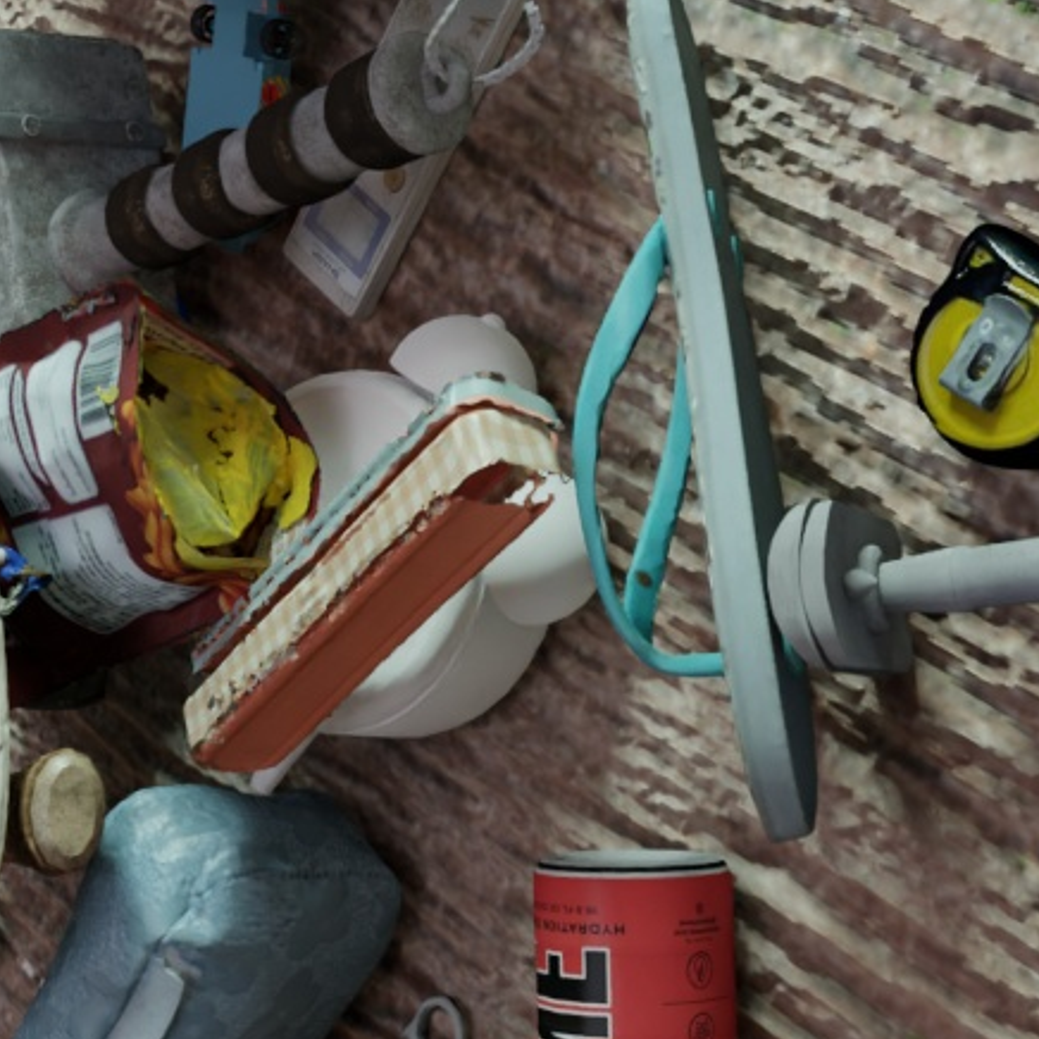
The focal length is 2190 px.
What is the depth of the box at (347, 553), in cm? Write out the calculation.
Opposite edges: (188, 753), (544, 402)
Actual span ≈ 15.3 cm
Apparent span = √((544 - 188)² + (753 - 402)²) = 500 px
Depth = focal length × actual span / apparent span = 2190 × 15.3 / 500 = 67.0 cm
